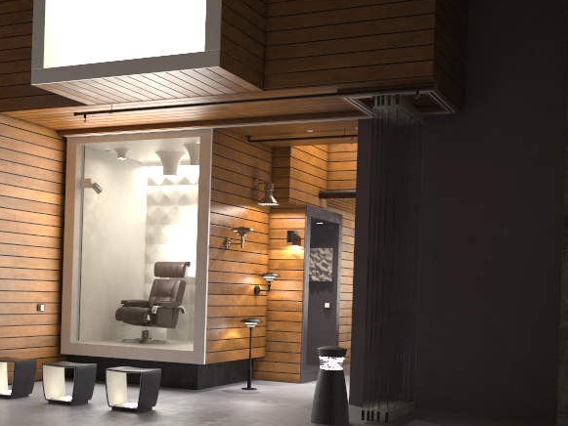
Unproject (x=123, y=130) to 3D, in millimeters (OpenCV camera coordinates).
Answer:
(-1883, -966, 10189)

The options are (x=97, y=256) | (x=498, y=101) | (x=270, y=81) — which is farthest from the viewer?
(x=97, y=256)

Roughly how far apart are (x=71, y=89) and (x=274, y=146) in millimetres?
3554

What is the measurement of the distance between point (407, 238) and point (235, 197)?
2.79m

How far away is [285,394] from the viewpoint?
9837mm

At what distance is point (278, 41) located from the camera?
8.29 meters

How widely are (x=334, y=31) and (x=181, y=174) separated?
4413 millimetres

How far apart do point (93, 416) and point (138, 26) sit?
445 cm

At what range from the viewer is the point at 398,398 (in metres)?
8.10

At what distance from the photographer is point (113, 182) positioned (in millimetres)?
11368

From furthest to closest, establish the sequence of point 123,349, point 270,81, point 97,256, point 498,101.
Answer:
point 97,256
point 123,349
point 498,101
point 270,81

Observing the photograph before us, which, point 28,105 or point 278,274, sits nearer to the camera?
point 28,105

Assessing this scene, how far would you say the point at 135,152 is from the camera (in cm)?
1125

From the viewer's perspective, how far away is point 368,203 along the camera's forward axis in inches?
365

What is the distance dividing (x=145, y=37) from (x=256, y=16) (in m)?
2.07

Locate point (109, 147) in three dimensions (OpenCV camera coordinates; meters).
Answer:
(-2.19, -0.82, 10.83)

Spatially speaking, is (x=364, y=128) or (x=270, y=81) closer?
(x=270, y=81)

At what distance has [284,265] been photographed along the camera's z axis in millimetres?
11284

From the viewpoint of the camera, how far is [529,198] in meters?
8.66

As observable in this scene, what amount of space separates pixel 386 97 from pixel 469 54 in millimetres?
1144

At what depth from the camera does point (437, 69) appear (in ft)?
25.7

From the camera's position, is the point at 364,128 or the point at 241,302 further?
the point at 241,302

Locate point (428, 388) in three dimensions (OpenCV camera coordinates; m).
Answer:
(1.48, 1.79, 8.83)
